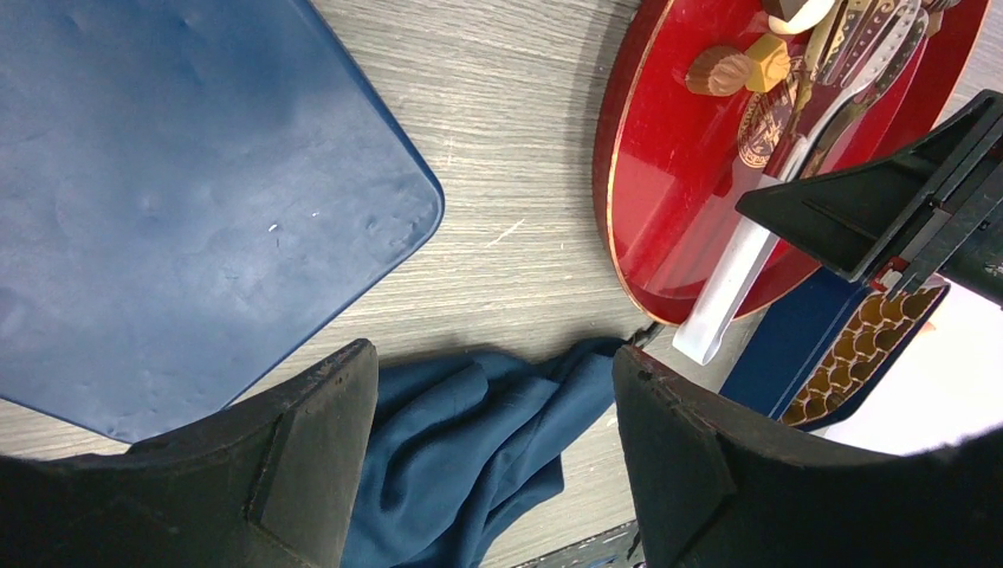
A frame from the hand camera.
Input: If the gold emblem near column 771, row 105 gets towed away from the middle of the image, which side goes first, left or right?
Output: Right
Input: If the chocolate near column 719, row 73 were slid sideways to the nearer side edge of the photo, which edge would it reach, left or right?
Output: Right
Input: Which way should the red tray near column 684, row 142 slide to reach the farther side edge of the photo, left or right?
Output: Left
